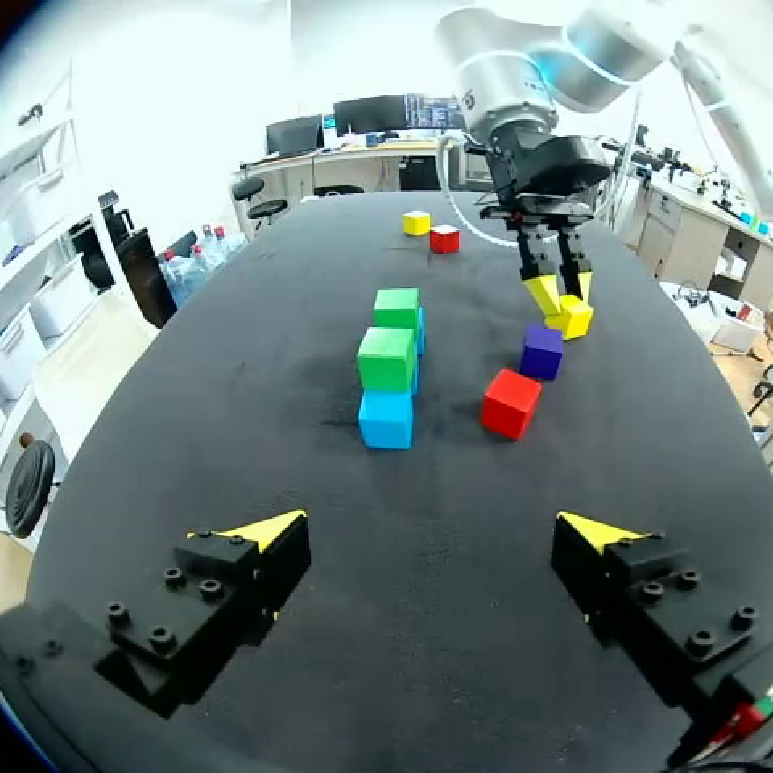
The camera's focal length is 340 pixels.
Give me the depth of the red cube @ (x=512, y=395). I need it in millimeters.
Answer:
Around 214mm.
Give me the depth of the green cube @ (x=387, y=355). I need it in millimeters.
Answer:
Around 197mm.
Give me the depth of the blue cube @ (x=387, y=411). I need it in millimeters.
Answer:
Around 205mm.
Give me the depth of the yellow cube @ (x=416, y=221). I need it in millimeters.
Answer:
Around 466mm.
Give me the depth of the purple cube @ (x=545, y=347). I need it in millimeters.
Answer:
Around 247mm.
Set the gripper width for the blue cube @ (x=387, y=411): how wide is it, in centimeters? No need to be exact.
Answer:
Around 3cm.
